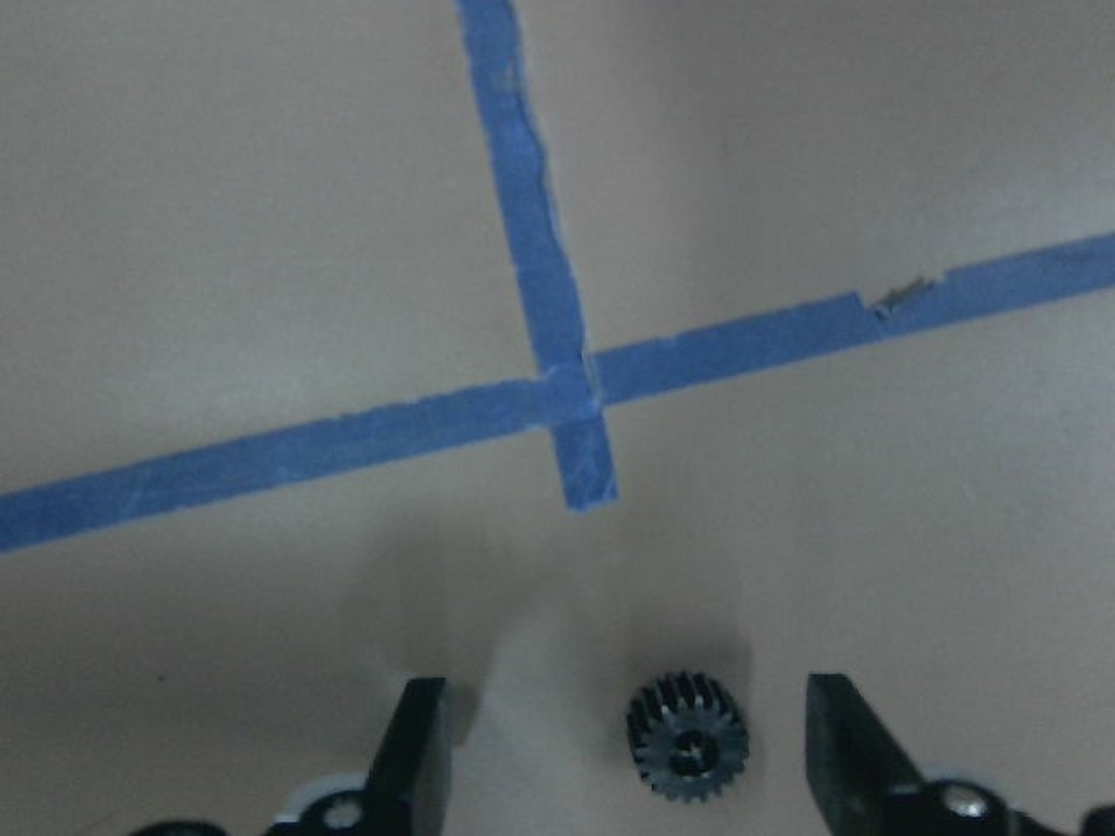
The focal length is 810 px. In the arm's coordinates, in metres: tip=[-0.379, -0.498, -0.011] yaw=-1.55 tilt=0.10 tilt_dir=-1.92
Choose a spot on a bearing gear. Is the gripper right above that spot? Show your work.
Bearing gear: at (687, 732)
Where the gripper would land: (624, 710)
Gap right in the image: about 0.010 m
Gap up in the image: about 0.001 m
Image right, in the arm's axes = (cos(yaw), sin(yaw)) = (cos(-1.55), sin(-1.55)) = (0.021, -1.000)
Image up, in the arm's axes = (-sin(yaw), cos(yaw)) = (1.000, 0.021)
Move = gap right * image right + gap up * image up = 0.010 * (0.021, -1.000) + 0.001 * (1.000, 0.021) = (0.001, -0.010) m
New position = tip + move = (-0.379, -0.498) + (0.001, -0.010) = (-0.378, -0.508) m
Distance to move = sqrt(0.001^2 + (-0.010)^2) = 0.010 m
Lined up (within 0.02 m)? 0.010 < 0.02, so yes
